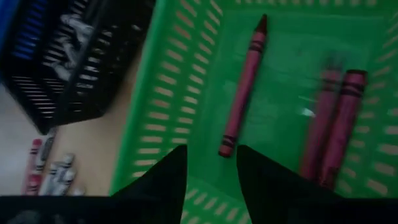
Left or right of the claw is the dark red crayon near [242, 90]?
right
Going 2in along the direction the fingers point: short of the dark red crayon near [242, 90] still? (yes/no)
no
